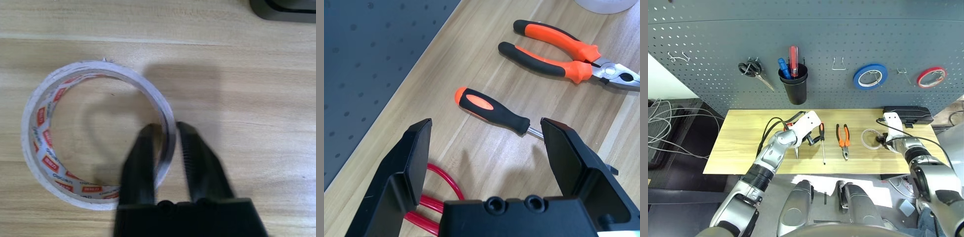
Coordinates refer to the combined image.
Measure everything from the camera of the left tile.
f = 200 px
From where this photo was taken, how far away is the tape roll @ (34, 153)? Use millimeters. 127 millimeters
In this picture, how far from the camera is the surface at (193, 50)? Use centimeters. 14.5 centimeters
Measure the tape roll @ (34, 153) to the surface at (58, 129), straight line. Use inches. 1.2 inches
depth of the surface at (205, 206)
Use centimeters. 6.5 centimeters
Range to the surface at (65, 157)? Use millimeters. 154 millimeters
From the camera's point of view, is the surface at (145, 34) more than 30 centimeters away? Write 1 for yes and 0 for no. 0
